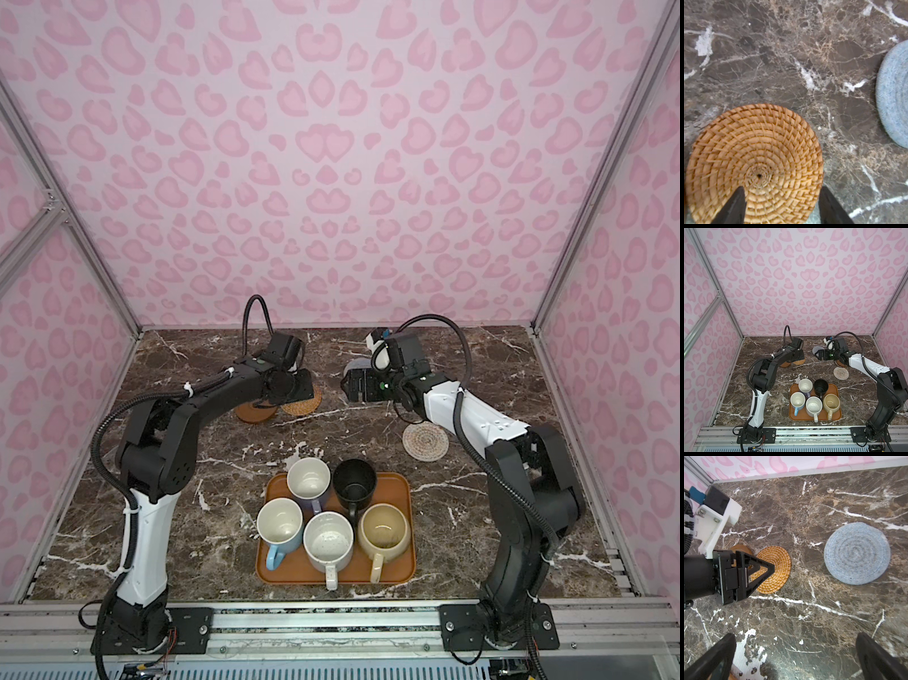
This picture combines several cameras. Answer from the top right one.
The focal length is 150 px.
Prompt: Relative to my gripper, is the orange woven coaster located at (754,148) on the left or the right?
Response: left

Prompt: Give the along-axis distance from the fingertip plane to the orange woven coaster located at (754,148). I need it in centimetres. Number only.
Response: 2.8

